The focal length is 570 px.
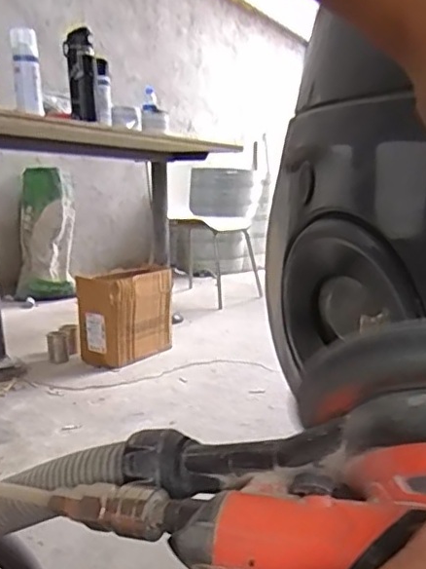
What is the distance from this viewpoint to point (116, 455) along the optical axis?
0.30 metres

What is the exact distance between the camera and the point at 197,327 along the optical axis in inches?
90.59

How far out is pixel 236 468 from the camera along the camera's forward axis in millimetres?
263

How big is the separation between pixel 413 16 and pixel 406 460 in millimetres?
184

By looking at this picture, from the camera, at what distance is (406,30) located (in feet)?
0.90

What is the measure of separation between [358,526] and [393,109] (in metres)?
0.46

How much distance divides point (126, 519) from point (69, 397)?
1351mm

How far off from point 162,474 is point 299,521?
0.08m

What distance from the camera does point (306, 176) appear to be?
1.533ft

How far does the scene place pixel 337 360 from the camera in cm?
24.3

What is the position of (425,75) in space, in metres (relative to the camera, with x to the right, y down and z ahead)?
(0.092, -0.085, 0.271)

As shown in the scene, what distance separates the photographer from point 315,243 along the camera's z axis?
0.45 m

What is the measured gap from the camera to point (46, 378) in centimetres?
168.5

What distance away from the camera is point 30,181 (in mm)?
2725

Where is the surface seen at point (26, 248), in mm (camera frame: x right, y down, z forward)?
(-848, -123, 2718)

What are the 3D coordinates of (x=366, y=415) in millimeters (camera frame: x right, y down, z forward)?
(65, 57, 233)
